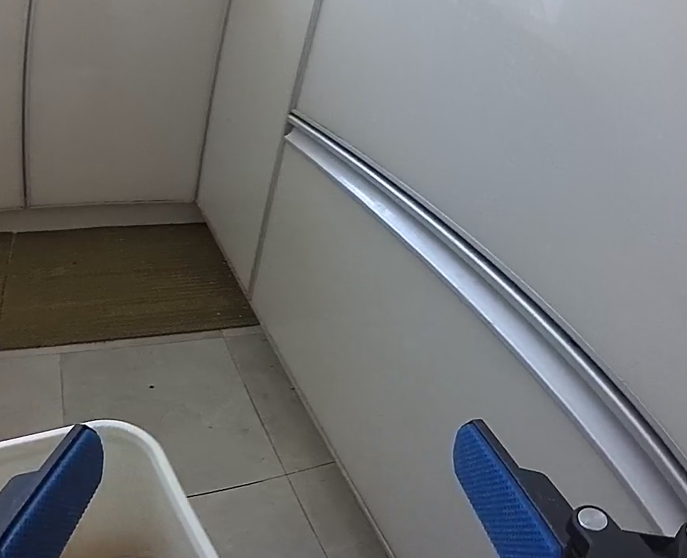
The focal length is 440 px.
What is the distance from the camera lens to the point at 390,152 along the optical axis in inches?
16.28

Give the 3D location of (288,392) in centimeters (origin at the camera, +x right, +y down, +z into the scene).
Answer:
(-8.9, 18.7, 70.8)

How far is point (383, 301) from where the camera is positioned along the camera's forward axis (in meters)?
0.436

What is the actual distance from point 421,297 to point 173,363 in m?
0.469

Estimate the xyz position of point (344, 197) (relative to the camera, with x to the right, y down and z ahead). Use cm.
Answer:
(0.2, -9.1, 48.4)

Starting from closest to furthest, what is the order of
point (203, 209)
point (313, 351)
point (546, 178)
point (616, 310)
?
point (616, 310) → point (546, 178) → point (313, 351) → point (203, 209)

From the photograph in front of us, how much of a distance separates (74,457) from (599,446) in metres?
0.288

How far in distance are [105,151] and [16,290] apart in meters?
0.347

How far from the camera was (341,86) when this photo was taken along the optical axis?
1.551 ft

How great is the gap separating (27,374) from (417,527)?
0.605m

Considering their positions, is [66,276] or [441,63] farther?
[66,276]

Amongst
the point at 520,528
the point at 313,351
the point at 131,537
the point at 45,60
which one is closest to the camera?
the point at 520,528

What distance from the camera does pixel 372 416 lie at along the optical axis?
0.456 metres

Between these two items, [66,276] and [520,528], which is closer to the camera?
[520,528]

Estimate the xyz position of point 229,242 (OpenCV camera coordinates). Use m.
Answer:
(-0.215, -0.070, 0.814)

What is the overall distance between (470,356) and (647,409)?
15.6cm

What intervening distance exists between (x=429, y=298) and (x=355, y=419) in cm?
18.7

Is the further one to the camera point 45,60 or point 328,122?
point 45,60

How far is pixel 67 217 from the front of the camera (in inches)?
33.75

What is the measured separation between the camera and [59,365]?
0.588 m

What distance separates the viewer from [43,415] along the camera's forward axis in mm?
504

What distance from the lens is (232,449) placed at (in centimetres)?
58.0

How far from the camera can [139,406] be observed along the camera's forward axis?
1.920 ft
